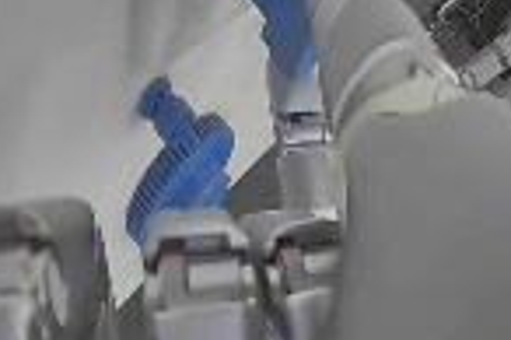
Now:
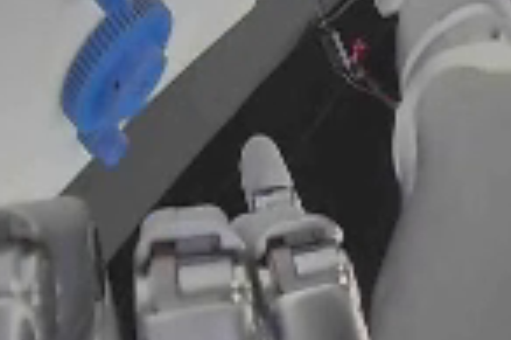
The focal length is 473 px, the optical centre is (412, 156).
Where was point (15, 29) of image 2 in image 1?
[80, 168]
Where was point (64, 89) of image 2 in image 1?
[129, 216]
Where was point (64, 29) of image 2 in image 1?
[128, 162]
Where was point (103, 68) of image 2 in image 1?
[168, 194]
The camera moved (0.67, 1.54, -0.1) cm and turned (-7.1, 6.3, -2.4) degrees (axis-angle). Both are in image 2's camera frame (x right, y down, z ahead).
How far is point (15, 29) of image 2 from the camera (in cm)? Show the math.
Same point in image 1: (80, 168)
Lens distortion: too large to triangulate
Depth ≈ 11.7 cm
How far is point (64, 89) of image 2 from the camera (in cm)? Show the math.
Same point in image 1: (129, 216)
Lens distortion: too large to triangulate
Depth ≈ 16.6 cm
